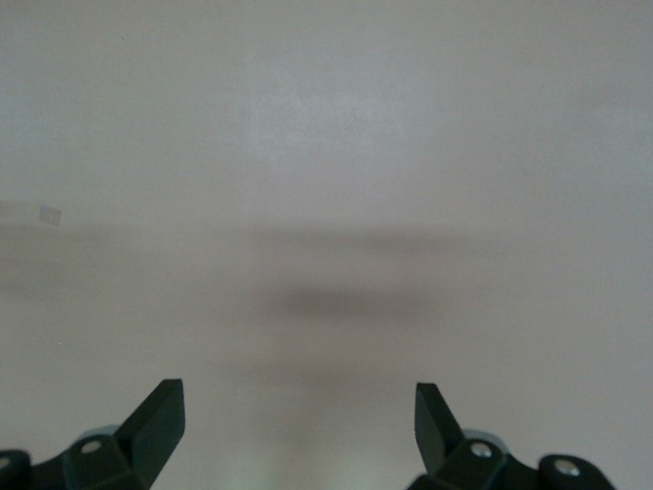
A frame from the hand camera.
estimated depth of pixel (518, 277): 56 cm
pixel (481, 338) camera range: 58 cm
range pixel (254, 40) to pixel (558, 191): 45 cm
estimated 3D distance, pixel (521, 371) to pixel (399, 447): 22 cm
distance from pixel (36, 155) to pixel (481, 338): 68 cm
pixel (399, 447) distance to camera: 61 cm
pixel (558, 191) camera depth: 53 cm
